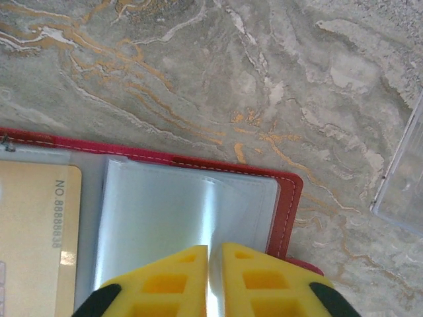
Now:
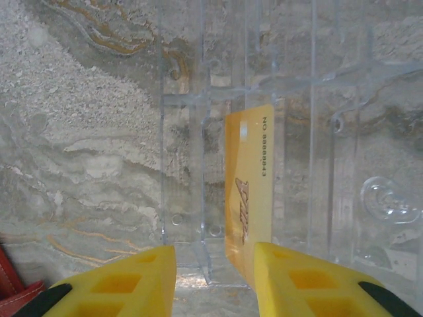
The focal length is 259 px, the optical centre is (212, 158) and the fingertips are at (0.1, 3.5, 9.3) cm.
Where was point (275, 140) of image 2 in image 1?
out of view
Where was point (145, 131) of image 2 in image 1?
out of view
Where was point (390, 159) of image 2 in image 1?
out of view
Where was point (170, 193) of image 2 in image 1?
[410, 146]
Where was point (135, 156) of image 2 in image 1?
[396, 77]
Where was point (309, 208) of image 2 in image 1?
out of view
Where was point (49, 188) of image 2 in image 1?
[272, 72]
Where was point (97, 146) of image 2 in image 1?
[360, 39]
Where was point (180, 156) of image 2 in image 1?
out of view
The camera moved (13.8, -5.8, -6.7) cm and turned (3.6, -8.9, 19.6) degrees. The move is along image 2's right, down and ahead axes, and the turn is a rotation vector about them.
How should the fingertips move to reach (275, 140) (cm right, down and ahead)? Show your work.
Same point in image 1: out of view, so can't triangulate
Estimated depth ≈ 18.0 cm
Right of the camera = (x − centre x) × depth / focal length = (275 − 212) × 18.0 / 259 = 4.4 cm
Down from the camera = (y − centre y) × depth / focal length = (140 − 158) × 18.0 / 259 = -1.3 cm
Offset = (right, down, depth) − fingertips = (4.4, -1.3, 18.0) − (0.1, 3.5, 9.3) = (4.3, -4.8, 8.7) cm
Between the fingers? no
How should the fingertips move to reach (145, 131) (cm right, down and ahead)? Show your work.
Same point in image 1: out of view, so can't triangulate
Estimated depth ≈ 17.4 cm
Right of the camera = (x − centre x) × depth / focal length = (145 − 212) × 17.4 / 259 = -4.5 cm
Down from the camera = (y − centre y) × depth / focal length = (131 − 158) × 17.4 / 259 = -1.8 cm
Offset = (right, down, depth) − fingertips = (-4.5, -1.8, 17.4) − (0.1, 3.5, 9.3) = (-4.6, -5.3, 8.1) cm
Between the fingers? no
